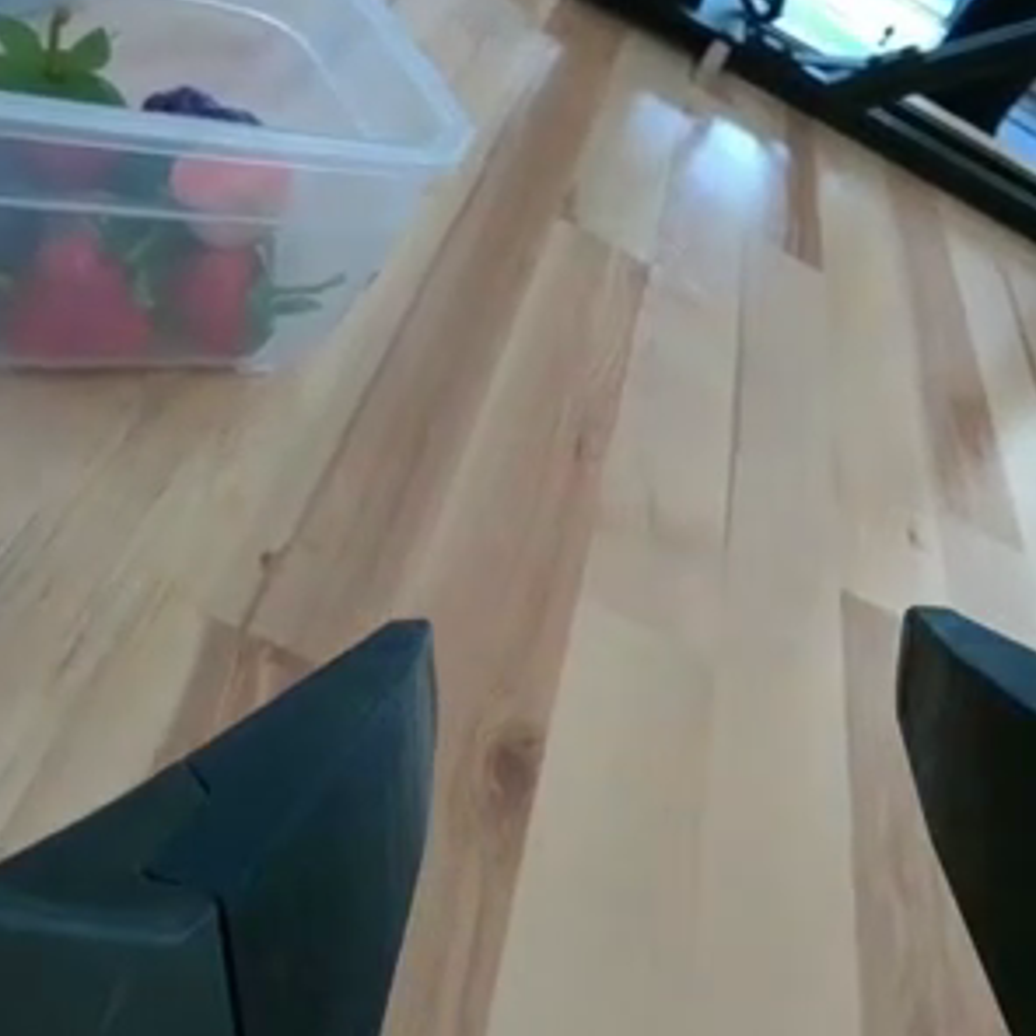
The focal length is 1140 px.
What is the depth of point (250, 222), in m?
0.260
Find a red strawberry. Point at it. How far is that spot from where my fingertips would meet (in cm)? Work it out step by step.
Where the fingertips would meet: at (662, 665), depth ~ 11.0 cm
Red strawberry: at (75, 316), depth ~ 26.4 cm
Ahead = object depth - fingertip depth = 26.4 - 11.0 = 15.4 cm
Right of the fingertips ~ -12.3 cm
Down from the fingertips ~ -5.4 cm
Distance = sqrt(ahead**2 + right**2 + down**2) = sqrt(15.4**2 + (-12.3)**2 + (-5.4)**2) = 20.4 cm
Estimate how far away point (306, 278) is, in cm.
28.9
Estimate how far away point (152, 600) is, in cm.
25.2
